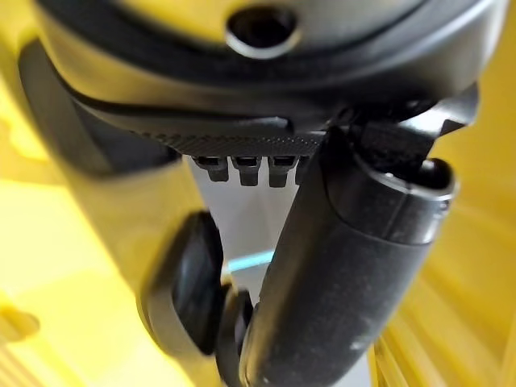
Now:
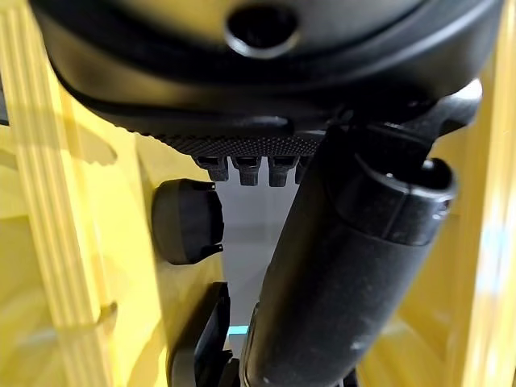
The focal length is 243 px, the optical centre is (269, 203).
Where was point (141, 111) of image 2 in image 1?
on the gripper
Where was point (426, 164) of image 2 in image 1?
on the gripper
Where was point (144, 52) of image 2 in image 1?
on the gripper
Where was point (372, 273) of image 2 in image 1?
on the gripper
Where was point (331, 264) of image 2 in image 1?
on the gripper
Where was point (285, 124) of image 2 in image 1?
on the gripper
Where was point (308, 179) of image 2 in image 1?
on the gripper
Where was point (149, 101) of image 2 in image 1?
on the gripper
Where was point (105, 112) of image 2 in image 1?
on the gripper
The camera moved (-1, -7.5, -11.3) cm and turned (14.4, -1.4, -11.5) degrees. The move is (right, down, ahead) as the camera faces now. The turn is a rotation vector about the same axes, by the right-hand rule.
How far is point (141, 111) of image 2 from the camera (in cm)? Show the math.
Same point in image 1: it moves with the camera, so can't triangulate
Depth ≈ 6.0 cm
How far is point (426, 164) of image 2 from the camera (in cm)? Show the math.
Same point in image 1: it moves with the camera, so can't triangulate
Depth ≈ 5.6 cm
